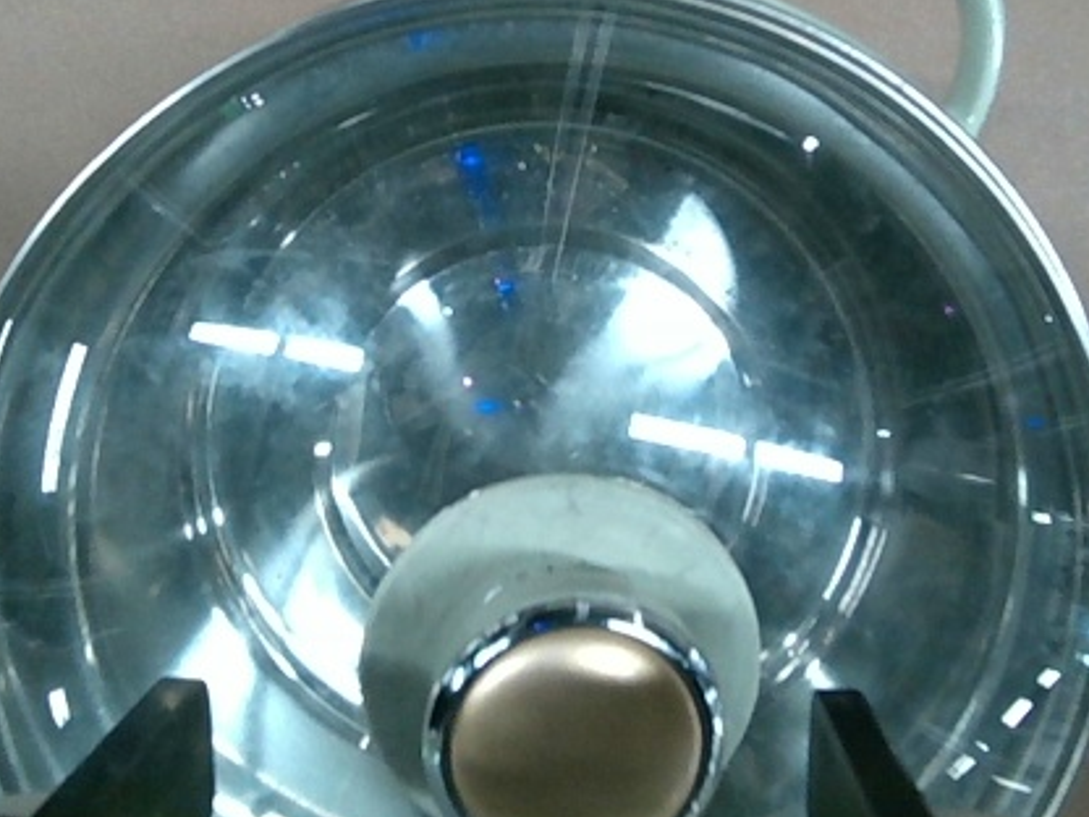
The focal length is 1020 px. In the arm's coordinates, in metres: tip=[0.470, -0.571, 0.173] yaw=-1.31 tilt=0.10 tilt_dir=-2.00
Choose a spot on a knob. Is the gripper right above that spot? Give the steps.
Knob: at (574, 737)
Where the gripper would land: (512, 740)
Error right in the image: about 0.008 m
Error up in the image: about 0.012 m
Image right, in the arm's axes = (cos(yaw), sin(yaw)) = (cos(-1.31), sin(-1.31)) = (0.258, -0.966)
Image up, in the arm's axes = (-sin(yaw), cos(yaw)) = (0.966, 0.258)
Move = error right * image right + error up * image up = 0.008 * (0.258, -0.966) + 0.012 * (0.966, 0.258) = (0.014, -0.005) m
Goal = tip + move = (0.470, -0.571) + (0.014, -0.005) = (0.484, -0.576) m
Length of the move = sqrt(0.014^2 + (-0.005)^2) = 0.015 m
Lined up (within 0.02 m)? 0.015 < 0.02, so yes
